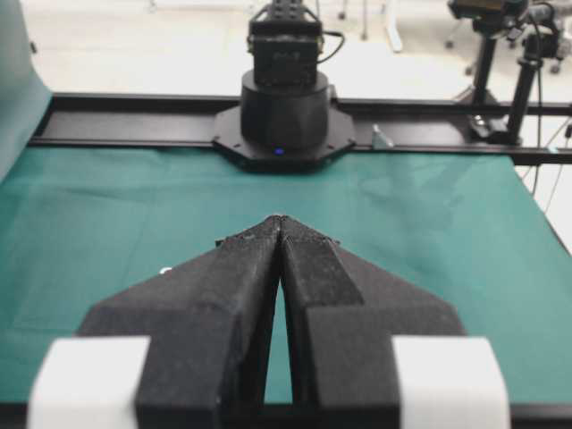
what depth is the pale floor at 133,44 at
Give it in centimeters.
349 cm or so.

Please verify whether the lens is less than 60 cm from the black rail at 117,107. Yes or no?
no

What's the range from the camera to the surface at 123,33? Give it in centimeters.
About 364 cm from the camera.

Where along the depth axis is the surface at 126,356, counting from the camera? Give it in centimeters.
It's about 6 cm away.

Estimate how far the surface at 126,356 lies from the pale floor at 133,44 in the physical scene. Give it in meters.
That's roughly 3.69 m.

